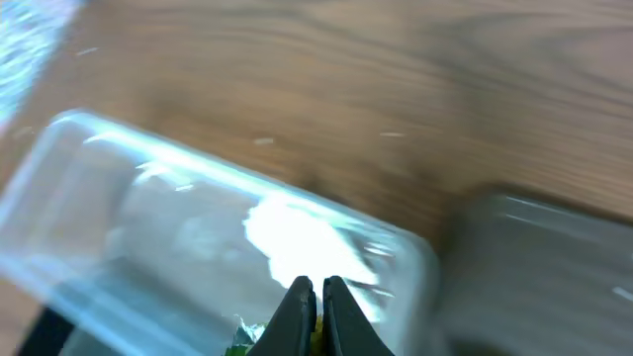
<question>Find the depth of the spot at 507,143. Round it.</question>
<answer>0.28 metres</answer>
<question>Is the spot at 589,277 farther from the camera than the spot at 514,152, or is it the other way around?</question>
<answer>The spot at 514,152</answer>
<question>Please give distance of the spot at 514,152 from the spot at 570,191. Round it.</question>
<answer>0.05 metres</answer>
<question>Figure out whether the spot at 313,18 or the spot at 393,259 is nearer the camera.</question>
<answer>The spot at 393,259</answer>
